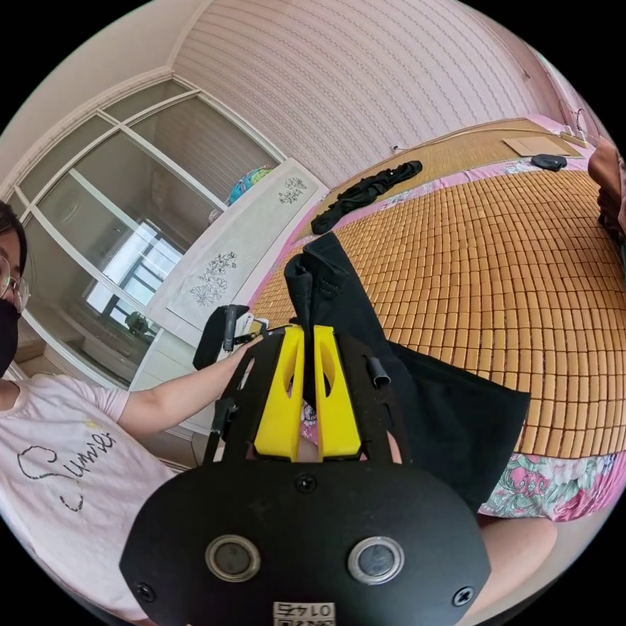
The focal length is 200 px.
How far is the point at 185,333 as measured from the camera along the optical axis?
111.7cm

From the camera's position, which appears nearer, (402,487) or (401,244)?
(402,487)

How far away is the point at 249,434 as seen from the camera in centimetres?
5.8

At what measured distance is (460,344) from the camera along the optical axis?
0.293 m

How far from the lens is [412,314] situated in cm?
40.5

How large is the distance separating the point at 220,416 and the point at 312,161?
1.857m

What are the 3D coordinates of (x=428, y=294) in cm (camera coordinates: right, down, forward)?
(25.8, -4.3, 40.5)

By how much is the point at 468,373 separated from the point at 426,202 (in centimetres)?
62.9

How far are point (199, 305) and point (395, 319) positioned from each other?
1.166 m

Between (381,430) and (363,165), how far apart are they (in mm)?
1733

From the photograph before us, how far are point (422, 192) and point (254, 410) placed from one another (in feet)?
3.016

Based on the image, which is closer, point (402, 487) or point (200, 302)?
point (402, 487)

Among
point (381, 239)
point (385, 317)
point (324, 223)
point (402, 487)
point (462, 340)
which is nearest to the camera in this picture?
point (402, 487)

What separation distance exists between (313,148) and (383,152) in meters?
0.546

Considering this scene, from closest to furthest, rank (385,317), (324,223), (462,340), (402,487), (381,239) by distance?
(402,487), (462,340), (385,317), (381,239), (324,223)

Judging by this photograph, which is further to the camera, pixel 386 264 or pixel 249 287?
pixel 249 287

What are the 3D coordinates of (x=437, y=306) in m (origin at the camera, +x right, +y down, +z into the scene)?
(0.259, -0.015, 0.373)

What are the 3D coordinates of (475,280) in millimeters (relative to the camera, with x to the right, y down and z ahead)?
(334, -71, 333)

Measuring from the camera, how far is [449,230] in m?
0.455

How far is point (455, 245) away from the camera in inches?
16.29

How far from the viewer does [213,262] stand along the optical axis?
46.66 inches

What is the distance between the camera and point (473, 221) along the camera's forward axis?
0.411 m

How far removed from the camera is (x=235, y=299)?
126.5 cm
